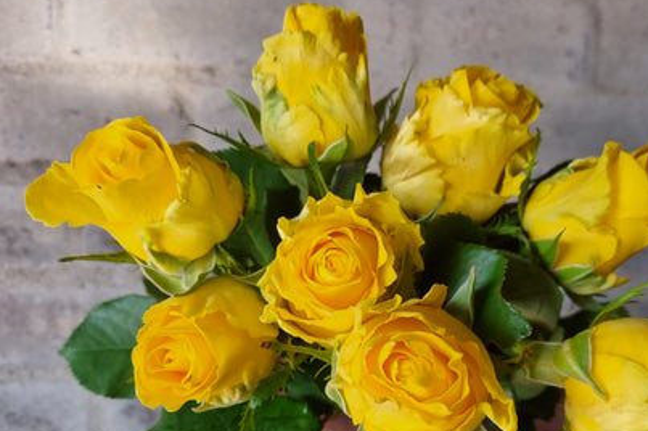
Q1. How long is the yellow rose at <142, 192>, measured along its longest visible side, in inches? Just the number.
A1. 2.3

